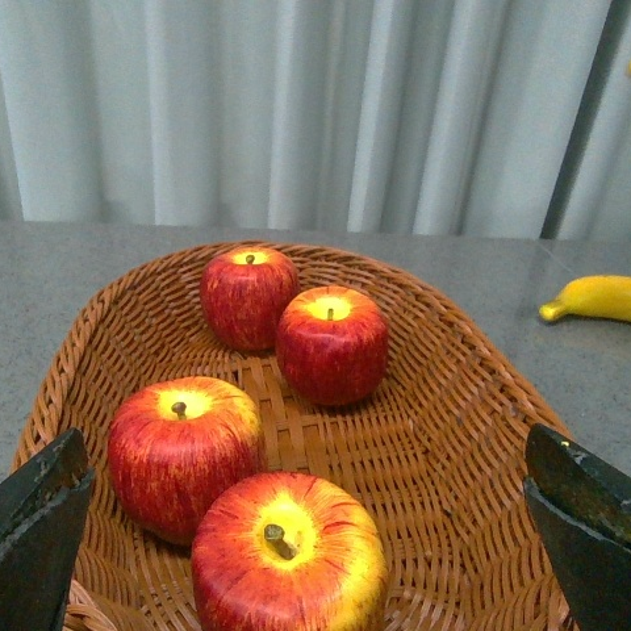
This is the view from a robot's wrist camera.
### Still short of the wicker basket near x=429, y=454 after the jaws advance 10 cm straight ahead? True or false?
true

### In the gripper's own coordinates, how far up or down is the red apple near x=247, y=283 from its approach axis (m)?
For the arm to point straight at the red apple near x=247, y=283, its up/down shift in the gripper's own frame is 0.080 m down.

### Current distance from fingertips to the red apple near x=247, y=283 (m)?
Around 0.248 m to the red apple near x=247, y=283.

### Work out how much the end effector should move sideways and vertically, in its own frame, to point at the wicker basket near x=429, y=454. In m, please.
Shift 0.092 m to the right and 0.141 m down.

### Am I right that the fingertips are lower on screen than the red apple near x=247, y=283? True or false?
True.

